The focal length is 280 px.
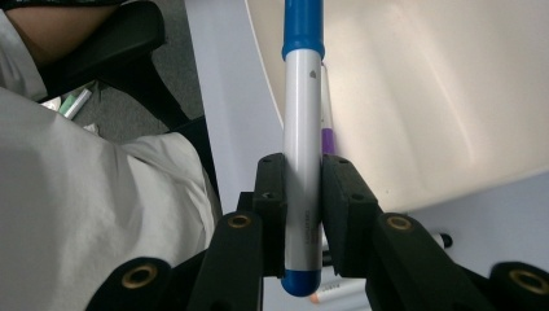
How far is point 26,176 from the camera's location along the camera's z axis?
1.119ft

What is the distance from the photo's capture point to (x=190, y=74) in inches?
49.66

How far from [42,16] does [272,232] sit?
0.486 meters

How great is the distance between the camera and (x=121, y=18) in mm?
419

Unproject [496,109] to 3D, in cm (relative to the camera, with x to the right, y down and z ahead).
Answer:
(21.1, -4.4, 26.5)

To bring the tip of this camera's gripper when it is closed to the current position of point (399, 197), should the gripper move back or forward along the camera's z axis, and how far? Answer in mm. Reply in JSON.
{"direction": "forward", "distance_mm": 182}

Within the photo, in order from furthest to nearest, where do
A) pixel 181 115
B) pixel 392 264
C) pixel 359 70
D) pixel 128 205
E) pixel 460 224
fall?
1. pixel 181 115
2. pixel 128 205
3. pixel 359 70
4. pixel 460 224
5. pixel 392 264

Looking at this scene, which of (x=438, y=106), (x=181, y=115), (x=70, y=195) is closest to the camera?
(x=438, y=106)

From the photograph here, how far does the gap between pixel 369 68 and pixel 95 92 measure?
4.834ft

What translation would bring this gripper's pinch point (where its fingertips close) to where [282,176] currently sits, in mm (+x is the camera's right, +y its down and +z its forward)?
(-6, 0, -24)

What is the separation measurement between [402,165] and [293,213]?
24.3 centimetres

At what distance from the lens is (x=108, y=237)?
368 mm

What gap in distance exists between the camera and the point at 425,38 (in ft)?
1.049

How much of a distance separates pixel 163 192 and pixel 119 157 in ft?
0.291

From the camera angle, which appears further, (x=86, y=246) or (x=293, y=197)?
(x=86, y=246)

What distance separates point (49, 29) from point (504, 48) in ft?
1.800

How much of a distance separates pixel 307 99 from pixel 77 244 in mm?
381

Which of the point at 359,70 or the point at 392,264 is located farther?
the point at 359,70

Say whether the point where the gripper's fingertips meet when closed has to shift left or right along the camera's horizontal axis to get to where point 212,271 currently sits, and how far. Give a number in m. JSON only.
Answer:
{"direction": "left", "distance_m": 0.021}

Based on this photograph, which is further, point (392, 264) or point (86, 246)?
point (86, 246)

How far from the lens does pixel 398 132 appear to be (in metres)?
0.307

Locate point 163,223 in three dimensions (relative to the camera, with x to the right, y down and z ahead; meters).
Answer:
(-0.158, 0.097, 0.401)

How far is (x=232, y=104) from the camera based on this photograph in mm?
379

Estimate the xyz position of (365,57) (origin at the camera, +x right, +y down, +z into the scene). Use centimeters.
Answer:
(11.0, -11.7, 33.7)

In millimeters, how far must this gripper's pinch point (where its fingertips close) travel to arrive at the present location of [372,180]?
218

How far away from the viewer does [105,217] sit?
0.373 meters

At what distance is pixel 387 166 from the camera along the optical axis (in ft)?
0.997
